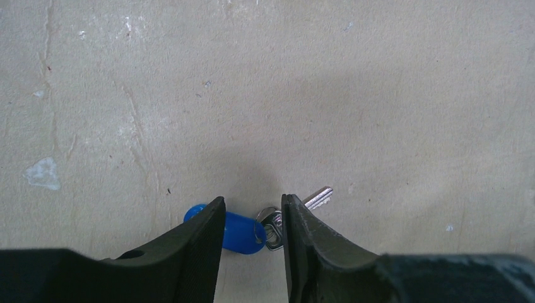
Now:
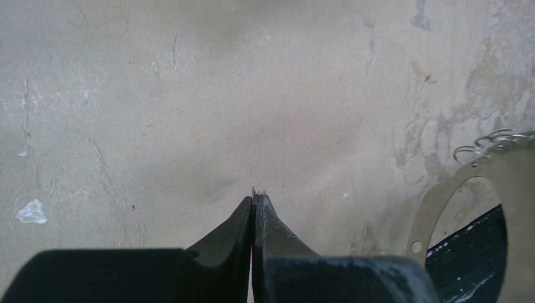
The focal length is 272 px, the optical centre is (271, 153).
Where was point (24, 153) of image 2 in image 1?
[41, 93]
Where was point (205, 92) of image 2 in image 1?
[292, 47]
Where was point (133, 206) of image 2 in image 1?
[168, 190]
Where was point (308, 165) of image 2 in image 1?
[410, 177]
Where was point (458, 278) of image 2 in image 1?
out of view
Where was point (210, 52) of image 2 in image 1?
out of view
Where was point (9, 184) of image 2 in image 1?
[19, 131]
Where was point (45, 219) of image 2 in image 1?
[58, 185]
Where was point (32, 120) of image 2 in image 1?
[55, 48]
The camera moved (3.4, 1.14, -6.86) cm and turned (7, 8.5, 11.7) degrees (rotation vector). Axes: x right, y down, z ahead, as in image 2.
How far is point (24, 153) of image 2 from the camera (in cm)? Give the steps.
Same point in image 1: (41, 93)
Lens distortion: small
Corrected for the turn = (41, 93) rotated by (-7, -8.5, -11.7) degrees = (-41, 179)
Disparity in x = -41 - 24 = -65 px
Pixels from centre = -41 - 271 = -312 px
Depth = (focal length * move right - pixels from centre * move ahead) / disparity = (272 * 3.4 - (-312) * (-6.86)) / (-65) = (924.8 - 2140.32) / (-65) = -1215.52 / (-65) = 18.7 cm
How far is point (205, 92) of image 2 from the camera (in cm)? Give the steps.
Same point in image 1: (292, 47)
Lens distortion: small
Corrected for the turn = (292, 47) rotated by (-7, -8.5, -11.7) degrees = (234, 85)
Disparity in x = 234 - 205 = 29 px
Pixels from centre = 234 - 271 = -37 px
Depth = (focal length * move right - pixels from centre * move ahead) / disparity = (272 * 3.4 - (-37) * (-6.86)) / 29 = (924.8 - 253.82) / 29 = 670.98 / 29 = 23.1 cm
